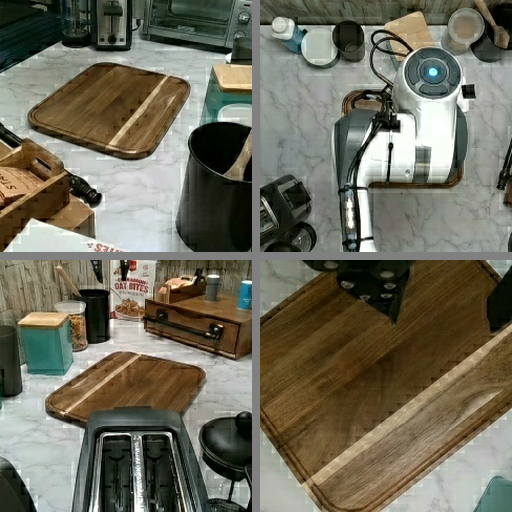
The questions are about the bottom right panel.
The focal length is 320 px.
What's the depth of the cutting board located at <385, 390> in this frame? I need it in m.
0.442 metres
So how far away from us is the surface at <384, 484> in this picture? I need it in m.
0.431 metres
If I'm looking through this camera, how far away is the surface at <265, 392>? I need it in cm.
44.6 centimetres
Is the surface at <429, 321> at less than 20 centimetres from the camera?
No
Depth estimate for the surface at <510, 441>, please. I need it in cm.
44.7 centimetres
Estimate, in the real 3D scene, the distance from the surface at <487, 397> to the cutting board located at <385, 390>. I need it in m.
0.138 metres
